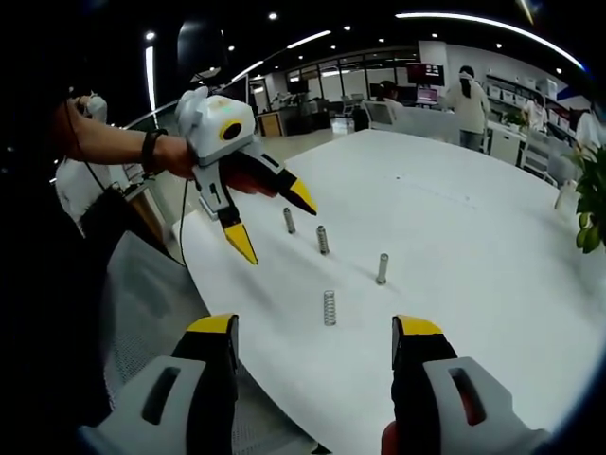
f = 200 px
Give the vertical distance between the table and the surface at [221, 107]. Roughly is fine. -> 270 mm
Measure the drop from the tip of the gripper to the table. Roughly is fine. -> 131 mm
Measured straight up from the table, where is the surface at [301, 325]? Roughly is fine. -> 0 mm
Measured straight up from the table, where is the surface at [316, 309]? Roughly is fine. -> 0 mm
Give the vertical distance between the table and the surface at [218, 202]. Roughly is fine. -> 175 mm
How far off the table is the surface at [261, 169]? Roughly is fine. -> 183 mm
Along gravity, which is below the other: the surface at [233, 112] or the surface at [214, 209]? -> The surface at [214, 209]
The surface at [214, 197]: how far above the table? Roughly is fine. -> 182 mm
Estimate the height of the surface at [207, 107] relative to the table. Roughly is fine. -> 275 mm
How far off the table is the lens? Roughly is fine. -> 257 mm
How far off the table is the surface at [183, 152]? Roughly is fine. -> 236 mm
